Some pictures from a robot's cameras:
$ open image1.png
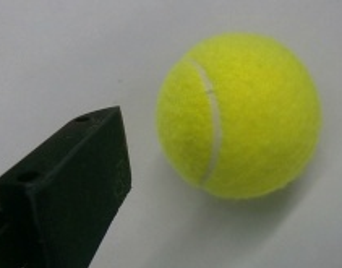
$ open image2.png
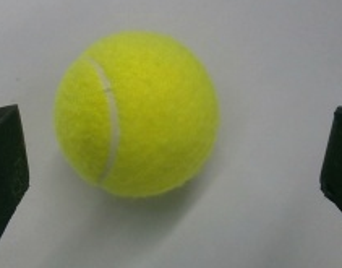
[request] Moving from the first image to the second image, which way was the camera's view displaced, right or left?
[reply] right
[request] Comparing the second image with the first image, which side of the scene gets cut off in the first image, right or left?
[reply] right
